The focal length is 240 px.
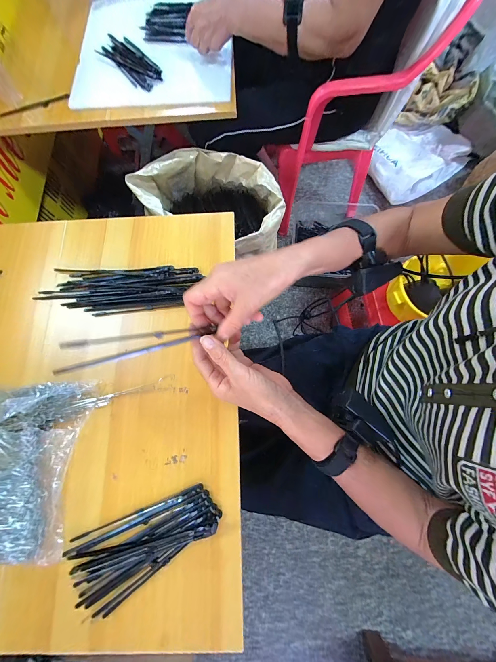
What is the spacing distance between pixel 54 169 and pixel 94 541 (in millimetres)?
1108

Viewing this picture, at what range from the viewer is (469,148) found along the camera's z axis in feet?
3.268

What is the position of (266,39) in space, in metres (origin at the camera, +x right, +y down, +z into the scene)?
(0.038, -0.606, 0.508)

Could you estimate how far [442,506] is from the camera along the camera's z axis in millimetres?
264

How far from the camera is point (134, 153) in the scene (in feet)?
3.059

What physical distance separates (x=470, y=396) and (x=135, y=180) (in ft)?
2.451

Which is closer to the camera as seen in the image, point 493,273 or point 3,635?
point 493,273

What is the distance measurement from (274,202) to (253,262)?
0.406 m

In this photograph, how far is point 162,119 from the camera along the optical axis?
0.566m

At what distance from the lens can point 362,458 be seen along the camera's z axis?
0.281 m

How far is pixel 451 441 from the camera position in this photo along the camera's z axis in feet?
0.712

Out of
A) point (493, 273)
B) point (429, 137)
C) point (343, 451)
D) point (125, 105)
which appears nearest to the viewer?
point (493, 273)

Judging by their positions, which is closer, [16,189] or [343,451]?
[343,451]

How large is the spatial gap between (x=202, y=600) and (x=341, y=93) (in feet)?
3.117

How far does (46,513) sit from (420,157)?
1.553 m

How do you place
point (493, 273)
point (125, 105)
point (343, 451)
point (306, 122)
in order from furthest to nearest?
point (306, 122) > point (125, 105) > point (343, 451) > point (493, 273)

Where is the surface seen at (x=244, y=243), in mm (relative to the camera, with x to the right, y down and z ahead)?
(-7, -192, 537)

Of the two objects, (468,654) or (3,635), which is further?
(468,654)

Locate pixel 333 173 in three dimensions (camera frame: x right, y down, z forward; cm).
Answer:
(37.4, -69.4, 107.5)

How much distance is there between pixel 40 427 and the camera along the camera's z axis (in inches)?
12.86

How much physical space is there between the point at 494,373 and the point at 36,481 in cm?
50.3

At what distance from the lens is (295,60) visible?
53.9 cm

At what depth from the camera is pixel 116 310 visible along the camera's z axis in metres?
0.384
